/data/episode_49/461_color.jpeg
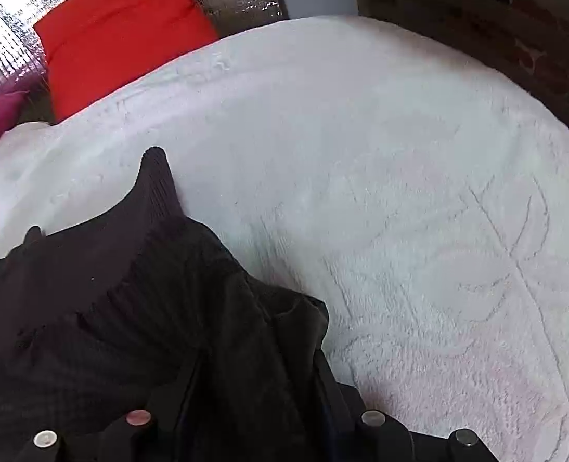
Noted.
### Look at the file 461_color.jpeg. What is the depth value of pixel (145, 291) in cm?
11.9 cm

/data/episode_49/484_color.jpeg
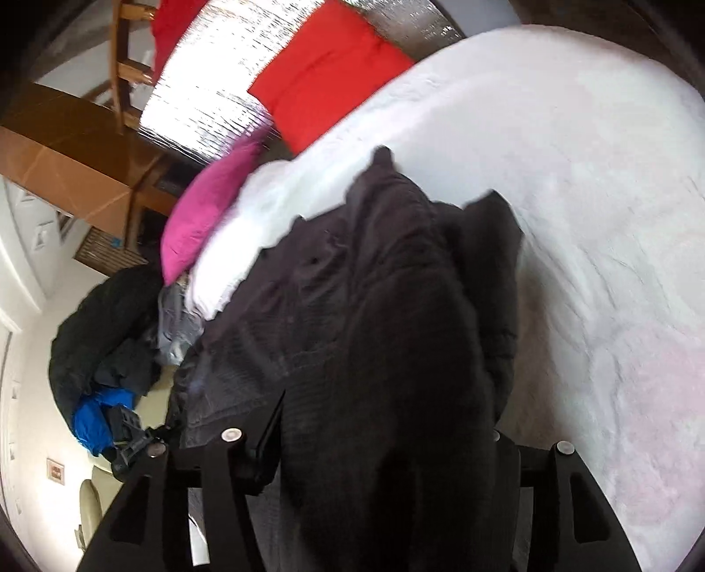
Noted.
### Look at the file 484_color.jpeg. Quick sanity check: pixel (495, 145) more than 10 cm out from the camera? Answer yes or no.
yes

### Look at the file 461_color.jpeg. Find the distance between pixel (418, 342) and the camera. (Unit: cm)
13.4 cm

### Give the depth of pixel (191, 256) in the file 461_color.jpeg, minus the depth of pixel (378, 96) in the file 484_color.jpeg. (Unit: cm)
-25.9 cm

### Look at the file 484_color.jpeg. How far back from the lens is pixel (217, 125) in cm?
70.6 cm

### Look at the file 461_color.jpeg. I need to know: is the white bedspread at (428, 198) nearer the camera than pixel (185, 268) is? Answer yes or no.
no

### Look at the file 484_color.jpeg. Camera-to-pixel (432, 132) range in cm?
21.5 cm

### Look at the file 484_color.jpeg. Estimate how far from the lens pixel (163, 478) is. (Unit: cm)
4.9 cm

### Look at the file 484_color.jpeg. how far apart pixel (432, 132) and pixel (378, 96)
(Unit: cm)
28.6 cm

